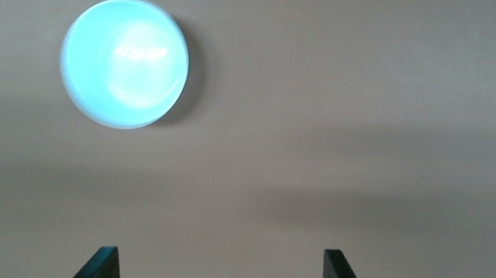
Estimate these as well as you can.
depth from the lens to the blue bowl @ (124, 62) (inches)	14.4
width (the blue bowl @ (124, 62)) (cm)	12.0
